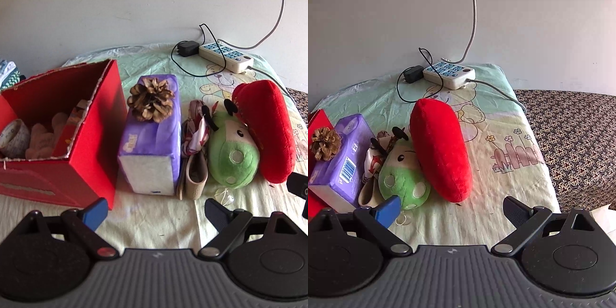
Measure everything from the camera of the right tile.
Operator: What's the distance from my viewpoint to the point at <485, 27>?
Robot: 18.5 inches.
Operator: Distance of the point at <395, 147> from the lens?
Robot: 9.6 inches.
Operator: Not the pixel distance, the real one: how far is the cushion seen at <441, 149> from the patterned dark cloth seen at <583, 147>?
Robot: 18.4 inches.
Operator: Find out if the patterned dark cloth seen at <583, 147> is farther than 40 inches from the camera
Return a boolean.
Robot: False
